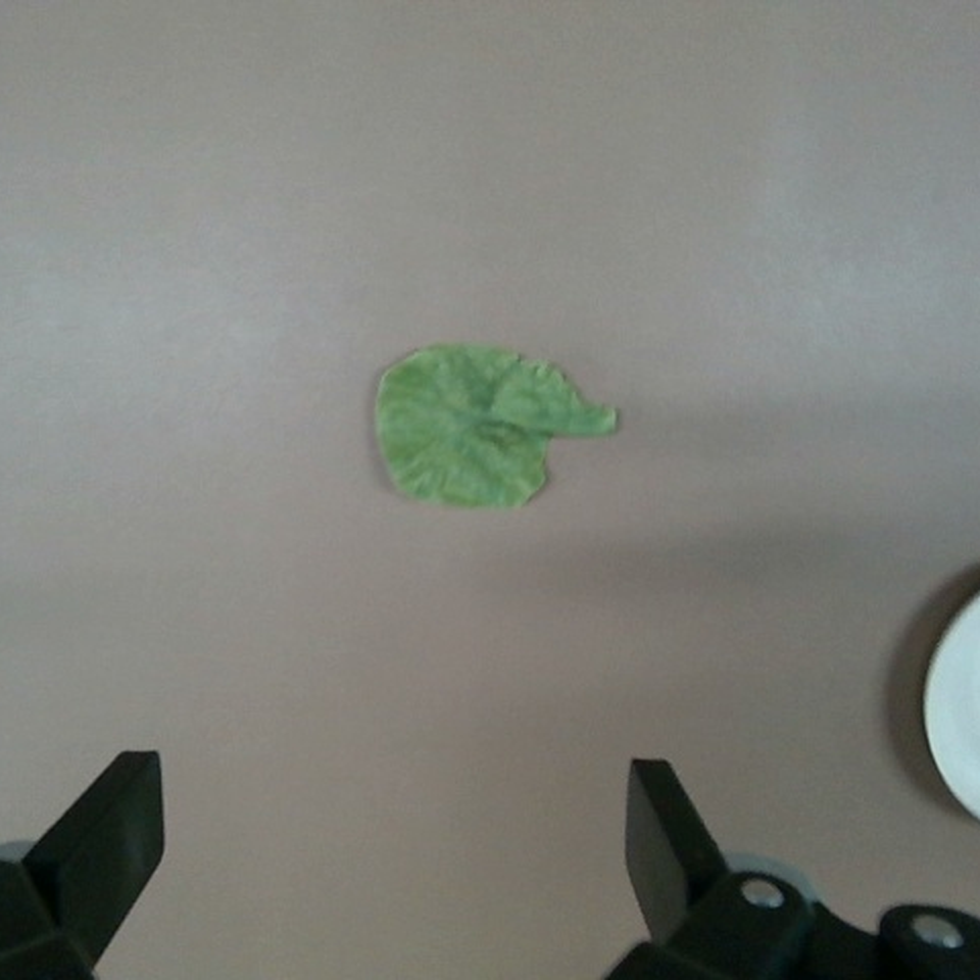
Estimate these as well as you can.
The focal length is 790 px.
Which side would I find the leaf at [478, 425] on relative to my fingers, left or right?
a. left b. right
Answer:
b
Find the gripper-frame vertical offset from the pointing axis to the leaf at [478, 425].
a. up: 7.8 cm b. down: 7.8 cm
Answer:
a
How much more must the gripper move forward for its fingers to be level with the leaf at [478, 425]?
a. 33.9 cm b. 17.3 cm
Answer:
a
